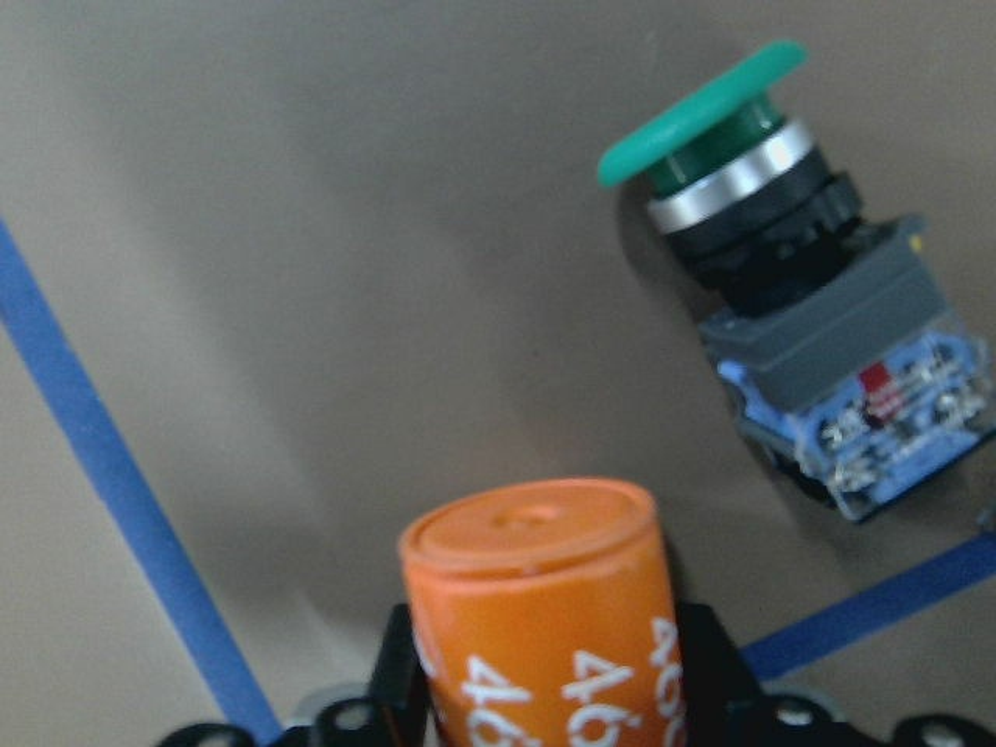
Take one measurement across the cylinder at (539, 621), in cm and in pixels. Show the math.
Real size ≈ 4.5 cm
Edges: (416, 638), (672, 604)
Size in pixels = sqrt((672 - 416)^2 + (638 - 604)^2) = 258 px
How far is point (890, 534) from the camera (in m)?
0.155
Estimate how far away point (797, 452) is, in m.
0.124
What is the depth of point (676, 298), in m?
0.147
